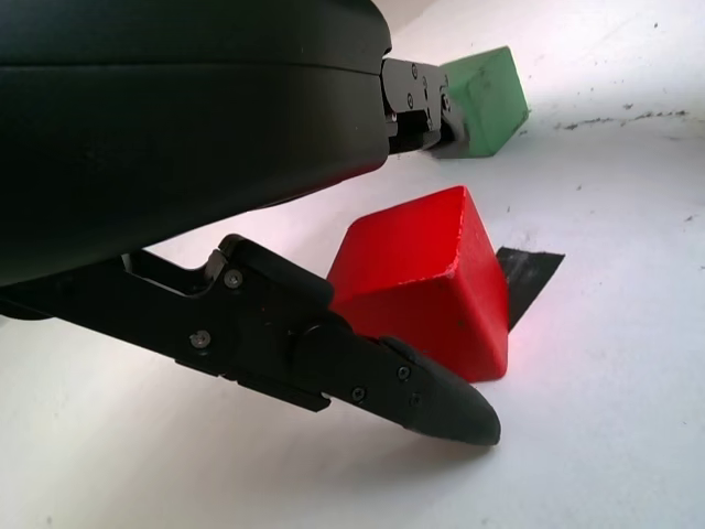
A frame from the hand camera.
(1) What's the z-distance of the spot at pixel <251, 485> from the camera?
Solution: 139 millimeters.
(2) What's the z-distance of the spot at pixel <694, 233> from the camera?
Solution: 127 millimeters.
(3) What's the z-distance of the spot at pixel <551, 95> from the camera?
Solution: 226 millimeters.
(4) What's the z-distance of the spot at pixel <440, 501> from the camera?
Solution: 108 millimeters.
(5) What's the z-distance of the spot at pixel <326, 425> from the camera?
Solution: 140 millimeters.
(6) What's the z-distance of the spot at pixel <626, 88> from the camera?
Solution: 197 millimeters.
(7) How much is the distance from the spot at pixel <672, 56> to the spot at pixel <326, 425>?
Solution: 222 millimeters.
(8) Is the camera more than 270 millimeters away from the spot at pixel <672, 56>?
Solution: No.
